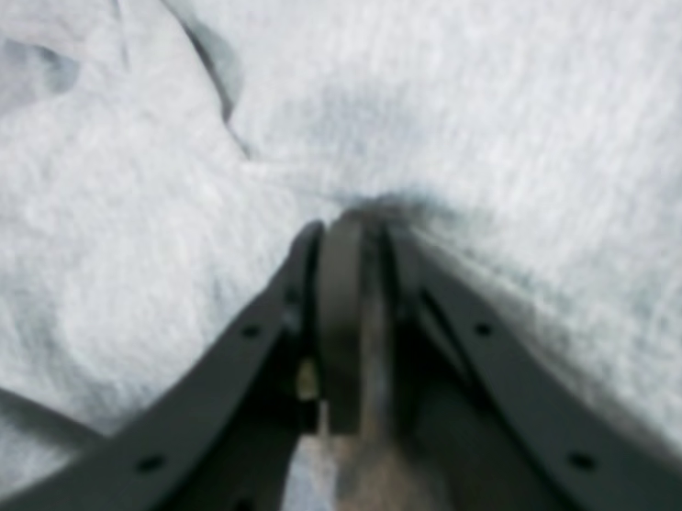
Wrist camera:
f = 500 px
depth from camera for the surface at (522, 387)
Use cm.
6.7 cm.
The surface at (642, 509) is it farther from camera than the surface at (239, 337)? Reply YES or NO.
NO.
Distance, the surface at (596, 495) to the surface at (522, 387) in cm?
1.8 cm.
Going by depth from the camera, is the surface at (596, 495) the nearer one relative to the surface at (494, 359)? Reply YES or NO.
YES.
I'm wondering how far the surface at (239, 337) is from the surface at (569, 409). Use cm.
5.0 cm.
